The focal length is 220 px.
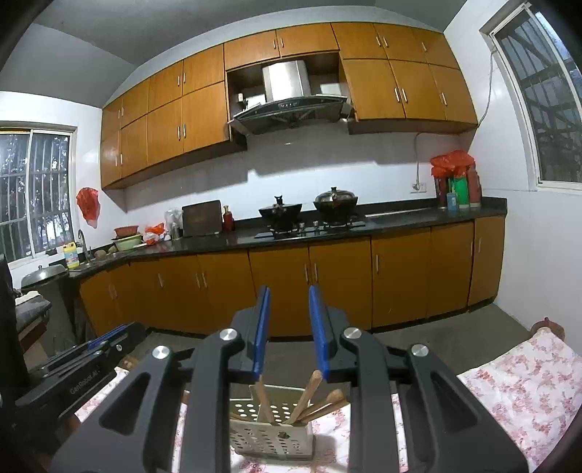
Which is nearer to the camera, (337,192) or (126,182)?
(337,192)

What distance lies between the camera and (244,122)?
1.474 metres

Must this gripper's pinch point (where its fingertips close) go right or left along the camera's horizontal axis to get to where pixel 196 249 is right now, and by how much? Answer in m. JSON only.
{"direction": "left", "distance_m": 0.643}

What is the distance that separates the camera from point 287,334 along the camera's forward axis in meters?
1.480

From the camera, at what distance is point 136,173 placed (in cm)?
168.6

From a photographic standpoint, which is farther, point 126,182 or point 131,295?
point 126,182

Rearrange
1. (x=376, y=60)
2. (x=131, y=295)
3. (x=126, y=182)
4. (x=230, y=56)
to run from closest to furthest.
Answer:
(x=376, y=60) < (x=230, y=56) < (x=131, y=295) < (x=126, y=182)

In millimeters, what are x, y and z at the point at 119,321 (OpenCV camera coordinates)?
(-1389, 692, 1342)

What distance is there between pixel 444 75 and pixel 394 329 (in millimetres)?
2098

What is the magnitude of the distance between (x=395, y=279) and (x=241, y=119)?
1504 mm

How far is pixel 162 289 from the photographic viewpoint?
1556 mm

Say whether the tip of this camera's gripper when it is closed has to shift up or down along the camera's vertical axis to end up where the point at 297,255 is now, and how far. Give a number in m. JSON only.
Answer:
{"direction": "down", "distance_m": 0.072}

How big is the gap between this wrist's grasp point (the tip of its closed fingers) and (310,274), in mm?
1262

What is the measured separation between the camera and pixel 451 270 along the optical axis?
1237mm

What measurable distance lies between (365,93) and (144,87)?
202.5 centimetres

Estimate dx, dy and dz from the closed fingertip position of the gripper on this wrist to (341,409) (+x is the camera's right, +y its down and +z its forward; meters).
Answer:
(0.096, 0.283, 0.187)

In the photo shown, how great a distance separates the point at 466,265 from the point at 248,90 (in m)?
2.314

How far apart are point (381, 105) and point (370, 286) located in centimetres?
126.6

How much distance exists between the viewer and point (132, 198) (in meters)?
2.114

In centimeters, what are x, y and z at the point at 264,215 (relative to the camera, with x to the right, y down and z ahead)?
(-17.6, -15.7, 157.8)

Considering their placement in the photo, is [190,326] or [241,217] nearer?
[190,326]

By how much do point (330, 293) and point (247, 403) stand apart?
117.2cm

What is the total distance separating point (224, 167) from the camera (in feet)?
6.266

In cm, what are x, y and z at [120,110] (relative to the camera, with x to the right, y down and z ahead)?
(-177.1, -132.4, 154.4)

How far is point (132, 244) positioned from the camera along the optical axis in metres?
1.876

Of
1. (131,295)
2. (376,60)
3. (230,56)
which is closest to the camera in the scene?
(376,60)

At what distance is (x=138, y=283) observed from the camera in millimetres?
1593
